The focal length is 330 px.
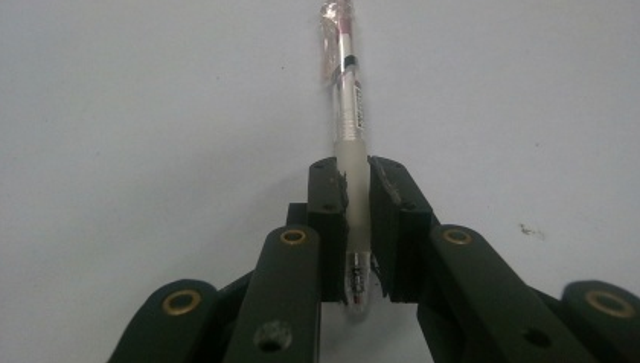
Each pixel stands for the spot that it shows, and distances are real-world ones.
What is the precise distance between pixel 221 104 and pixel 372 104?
0.208 ft

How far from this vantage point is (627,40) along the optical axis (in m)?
0.15

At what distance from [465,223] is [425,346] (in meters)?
0.04

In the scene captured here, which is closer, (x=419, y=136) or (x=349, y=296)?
(x=349, y=296)

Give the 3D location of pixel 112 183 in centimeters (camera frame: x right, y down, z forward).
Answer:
(-7.7, 0.1, 12.2)

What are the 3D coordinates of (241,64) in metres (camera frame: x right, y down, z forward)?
(-0.036, -0.054, 0.152)

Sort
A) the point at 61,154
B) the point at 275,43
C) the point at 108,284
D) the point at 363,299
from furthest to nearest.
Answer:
the point at 275,43, the point at 61,154, the point at 108,284, the point at 363,299

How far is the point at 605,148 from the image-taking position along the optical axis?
12.4 centimetres

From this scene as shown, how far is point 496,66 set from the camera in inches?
5.81

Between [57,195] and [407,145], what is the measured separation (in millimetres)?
131

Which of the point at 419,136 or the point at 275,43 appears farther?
the point at 275,43

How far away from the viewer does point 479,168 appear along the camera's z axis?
0.12 meters

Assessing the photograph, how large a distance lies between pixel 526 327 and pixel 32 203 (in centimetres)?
15.3

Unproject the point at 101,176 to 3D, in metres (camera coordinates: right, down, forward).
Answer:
(-0.082, -0.002, 0.123)

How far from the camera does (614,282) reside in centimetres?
10.0

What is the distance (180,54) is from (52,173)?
7.5 cm

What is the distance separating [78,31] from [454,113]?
18.7 cm

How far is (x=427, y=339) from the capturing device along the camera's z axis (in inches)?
2.92

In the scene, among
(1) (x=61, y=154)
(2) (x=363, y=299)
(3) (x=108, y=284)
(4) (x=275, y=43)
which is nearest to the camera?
(2) (x=363, y=299)

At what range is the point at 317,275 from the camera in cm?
6.6

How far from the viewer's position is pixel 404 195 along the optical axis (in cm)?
8.4

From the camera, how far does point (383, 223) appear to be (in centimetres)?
8.7
